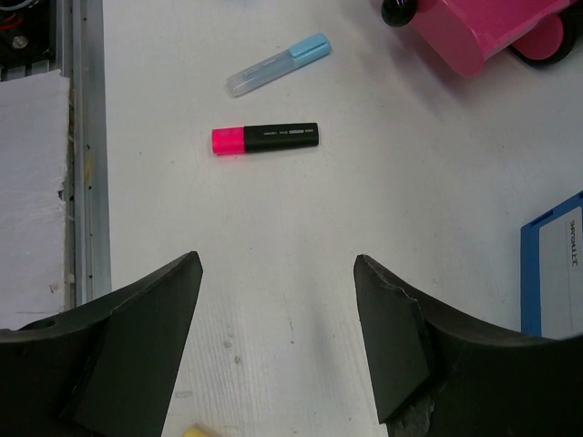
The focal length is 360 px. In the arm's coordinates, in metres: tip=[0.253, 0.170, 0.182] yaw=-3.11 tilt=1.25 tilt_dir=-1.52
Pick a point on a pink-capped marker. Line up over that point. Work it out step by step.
Pink-capped marker: at (270, 137)
Spot straight below the gripper: (295, 311)
Offset right in the picture ~ -0.024 m
Offset up in the picture ~ 0.163 m
Picture right, in the arm's axes = (cos(yaw), sin(yaw)) = (cos(-3.11), sin(-3.11)) = (-1.000, -0.032)
Picture up, in the arm's axes = (-sin(yaw), cos(yaw)) = (0.032, -1.000)
Move = offset right * picture right + offset up * picture up = -0.024 * (-1.000, -0.032) + 0.163 * (0.032, -1.000) = (0.029, -0.162) m
Goal = tip + move = (0.253, 0.170) + (0.029, -0.162) = (0.282, 0.008) m
Distance to move = sqrt(0.029**2 + (-0.162)**2) = 0.165 m
Lined up already (within 0.02 m)? 0.165 >= 0.02, so no
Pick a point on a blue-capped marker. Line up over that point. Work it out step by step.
Blue-capped marker: at (314, 47)
Spot straight below the gripper: (295, 311)
Offset right in the picture ~ 0.021 m
Offset up in the picture ~ 0.268 m
Picture right, in the arm's axes = (cos(yaw), sin(yaw)) = (cos(-3.11), sin(-3.11)) = (-1.000, -0.032)
Picture up, in the arm's axes = (-sin(yaw), cos(yaw)) = (0.032, -1.000)
Move = offset right * picture right + offset up * picture up = 0.021 * (-1.000, -0.032) + 0.268 * (0.032, -1.000) = (-0.012, -0.269) m
Goal = tip + move = (0.253, 0.170) + (-0.012, -0.269) = (0.241, -0.099) m
Distance to move = sqrt((-0.012)**2 + (-0.269)**2) = 0.269 m
Lined up already (within 0.02 m)? 0.269 >= 0.02, so no
